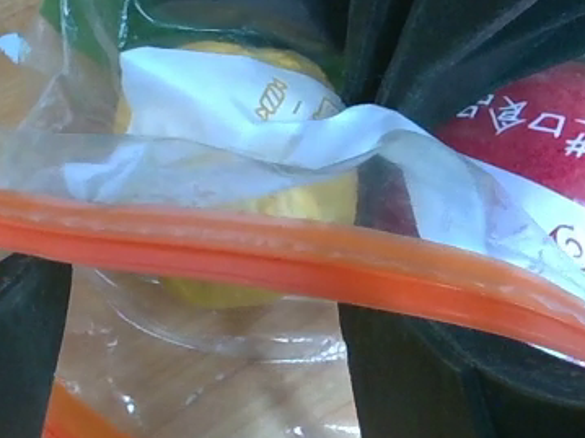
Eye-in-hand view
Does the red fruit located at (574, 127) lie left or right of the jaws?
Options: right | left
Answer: right
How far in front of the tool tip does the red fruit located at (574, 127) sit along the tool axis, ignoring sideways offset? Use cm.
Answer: 1.2 centimetres.
